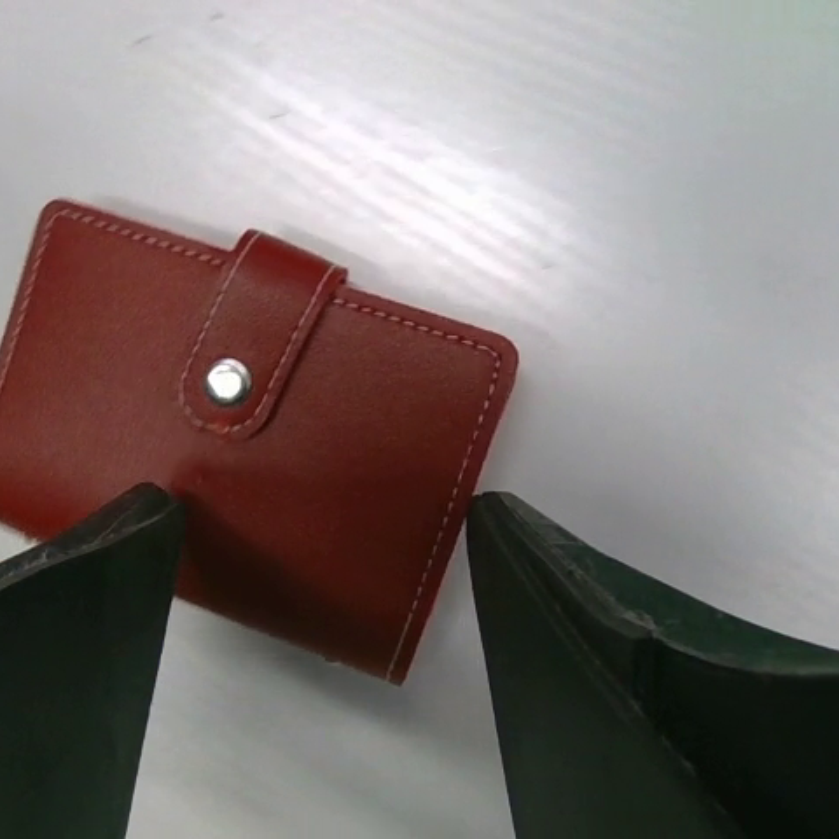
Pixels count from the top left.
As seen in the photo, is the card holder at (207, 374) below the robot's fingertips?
No.

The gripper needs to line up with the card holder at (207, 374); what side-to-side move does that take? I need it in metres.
From here, 0.022 metres left.

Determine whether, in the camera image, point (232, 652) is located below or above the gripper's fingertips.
In the camera image, point (232, 652) is below the gripper's fingertips.

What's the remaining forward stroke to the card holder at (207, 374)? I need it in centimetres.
Roughly 1.8 centimetres ahead of the tips.

